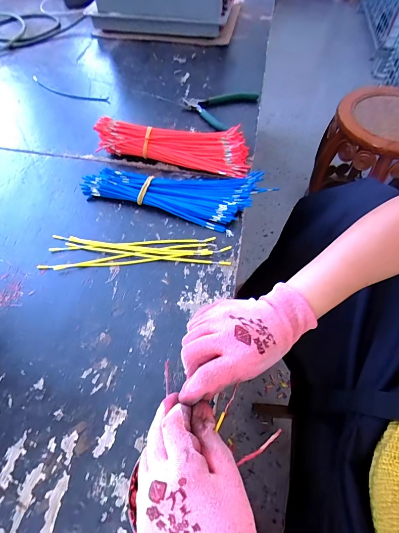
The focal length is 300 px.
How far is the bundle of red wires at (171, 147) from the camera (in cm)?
50.0
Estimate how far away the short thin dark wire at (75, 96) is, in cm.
64.0
